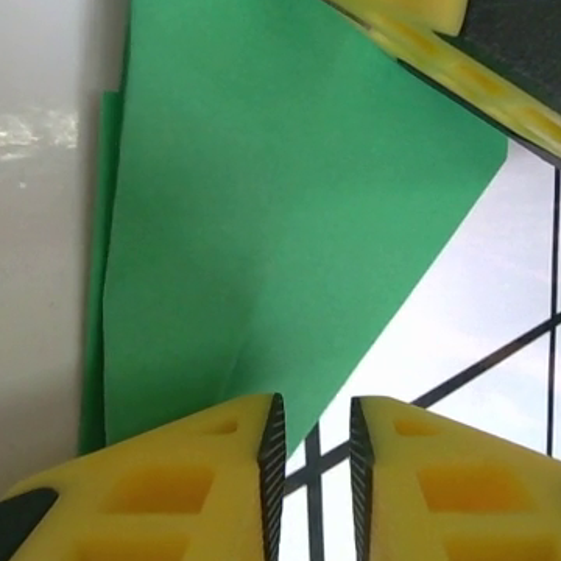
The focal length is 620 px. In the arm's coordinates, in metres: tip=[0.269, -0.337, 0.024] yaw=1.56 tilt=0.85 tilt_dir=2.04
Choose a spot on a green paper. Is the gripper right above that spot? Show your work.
Green paper: pixel (299, 178)
Where the gripper would land: (253, 393)
Offset right in the picture ≈ 0.010 m
Offset up in the picture ≈ 0.036 m
Picture right, in the arm's axes = (cos(yaw), sin(yaw)) = (cos(1.56), sin(1.56)) = (0.011, 1.000)
Picture up, in the arm's axes = (-sin(yaw), cos(yaw)) = (-1.000, 0.011)
Move = offset right · picture right + offset up · picture up = 0.010 · (0.011, 1.000) + 0.036 · (-1.000, 0.011) = (-0.036, 0.010) m
Target = tip + move = (0.269, -0.337) + (-0.036, 0.010) = (0.233, -0.327) m
Distance to move = √((-0.036)² + 0.010²) = 0.037 m
Lined up (within 0.02 m)? 0.037 ≥ 0.02, so no
